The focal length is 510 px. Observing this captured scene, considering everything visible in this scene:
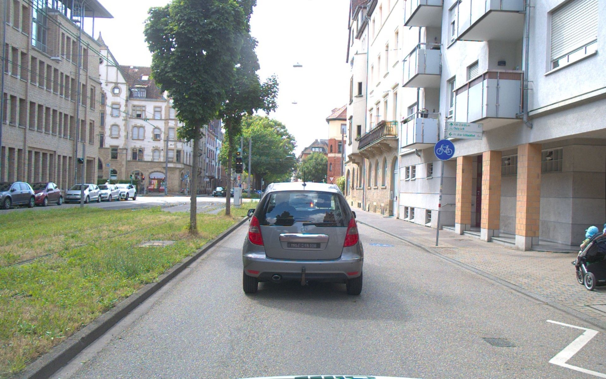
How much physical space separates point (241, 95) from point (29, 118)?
23.6 metres

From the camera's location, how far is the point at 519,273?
10.2 m

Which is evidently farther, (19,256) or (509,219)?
(509,219)

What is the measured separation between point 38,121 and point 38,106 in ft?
3.83

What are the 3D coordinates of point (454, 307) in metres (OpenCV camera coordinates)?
(2.01, 1.58, 7.00)

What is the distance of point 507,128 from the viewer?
1527 centimetres

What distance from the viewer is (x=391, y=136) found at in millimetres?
32088

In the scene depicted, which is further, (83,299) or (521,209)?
(521,209)

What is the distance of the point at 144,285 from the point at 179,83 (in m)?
8.43

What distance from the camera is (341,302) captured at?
22.9 ft

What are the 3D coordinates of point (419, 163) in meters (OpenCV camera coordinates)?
(5.51, -1.06, 25.11)

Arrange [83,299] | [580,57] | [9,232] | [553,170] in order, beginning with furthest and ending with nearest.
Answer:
[553,170], [9,232], [580,57], [83,299]

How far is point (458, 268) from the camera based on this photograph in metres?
10.9

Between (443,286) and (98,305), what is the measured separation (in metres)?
5.38

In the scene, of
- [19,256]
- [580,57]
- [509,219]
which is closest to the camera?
[19,256]

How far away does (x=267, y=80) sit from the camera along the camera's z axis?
915 inches

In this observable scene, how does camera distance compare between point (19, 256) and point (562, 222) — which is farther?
point (562, 222)

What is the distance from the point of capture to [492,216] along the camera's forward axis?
649 inches

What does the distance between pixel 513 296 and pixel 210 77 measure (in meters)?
9.60

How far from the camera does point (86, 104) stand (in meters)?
49.3

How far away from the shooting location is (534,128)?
1366 centimetres

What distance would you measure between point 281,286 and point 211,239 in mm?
6641

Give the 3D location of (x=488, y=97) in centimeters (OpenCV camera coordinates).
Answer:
(500, -236, 1411)
